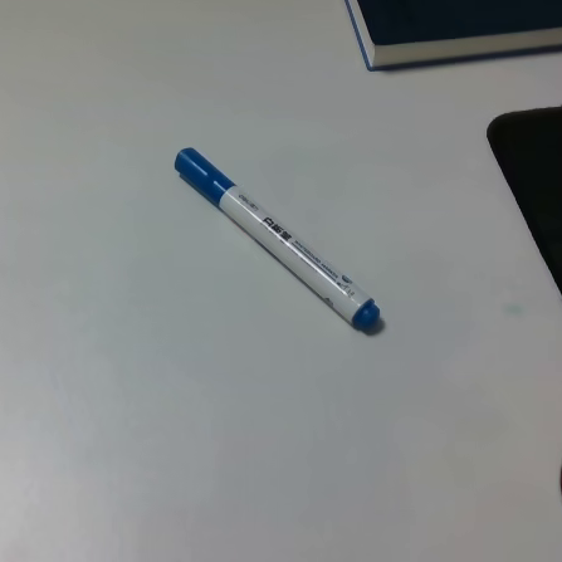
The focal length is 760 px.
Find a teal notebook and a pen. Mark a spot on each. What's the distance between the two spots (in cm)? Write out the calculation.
Teal notebook: pixel (478, 1), depth ≈ 48.2 cm
Pen: pixel (277, 239), depth ≈ 38.4 cm
Offset across the image ≈ 20.2 cm
Depth offset = 48.2 - 38.4 = 9.8 cm
Distance = sqrt(offset across the image^2 + depth offset^2) = sqrt(20.2^2 + 9.8^2) = 22.5 cm
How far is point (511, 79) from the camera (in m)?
0.466
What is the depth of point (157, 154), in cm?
42.9
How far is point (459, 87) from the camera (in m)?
0.461
